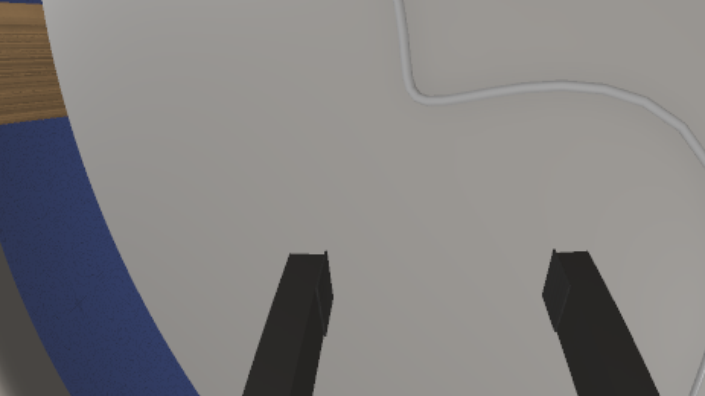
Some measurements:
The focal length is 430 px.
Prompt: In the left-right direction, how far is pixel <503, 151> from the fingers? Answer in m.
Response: Right: 0.031 meters.

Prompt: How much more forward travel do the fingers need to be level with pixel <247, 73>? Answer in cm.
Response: ~12.5 centimeters.

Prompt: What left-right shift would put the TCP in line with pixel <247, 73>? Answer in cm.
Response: Left: 9.8 centimeters.

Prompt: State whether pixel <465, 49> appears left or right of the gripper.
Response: Right.

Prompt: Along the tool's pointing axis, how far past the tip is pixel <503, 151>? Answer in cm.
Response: ~6.8 centimeters.

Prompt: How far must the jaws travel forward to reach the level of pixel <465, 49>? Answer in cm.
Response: ~8.6 centimeters.

